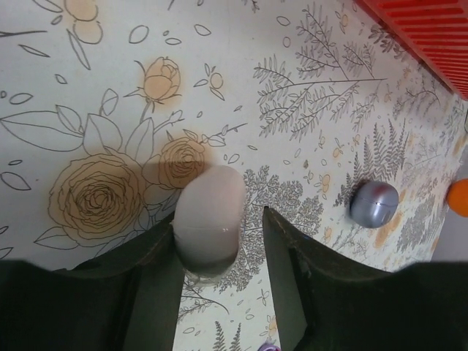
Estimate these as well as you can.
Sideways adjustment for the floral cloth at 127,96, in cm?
left 4.0
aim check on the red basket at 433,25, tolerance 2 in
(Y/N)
N
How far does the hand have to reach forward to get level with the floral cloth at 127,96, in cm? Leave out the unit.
1.8
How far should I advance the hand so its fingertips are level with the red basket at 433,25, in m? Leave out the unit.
0.129
